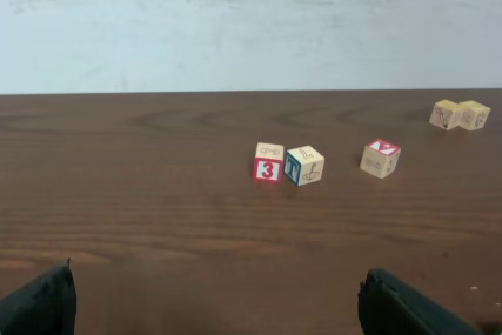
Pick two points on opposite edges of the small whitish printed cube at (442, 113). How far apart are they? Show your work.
True span ≈ 3.6 cm
Edge pixels: (433, 110), (459, 119)
Apparent span = √((459 - 433)² + (119 - 110)²) = 28 px
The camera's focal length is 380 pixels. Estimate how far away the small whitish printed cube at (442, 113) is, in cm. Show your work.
Distance from the camera = focal length × true span / apparent span = 380 × 3.6 / 28 = 48.9 cm
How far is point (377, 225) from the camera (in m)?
0.360
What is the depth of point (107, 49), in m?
0.557
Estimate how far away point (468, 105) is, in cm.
52.2
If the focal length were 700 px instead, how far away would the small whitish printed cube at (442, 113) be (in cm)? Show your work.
Distance from the camera = focal length × true span / apparent span = 700 × 3.6 / 28 = 90.0 cm
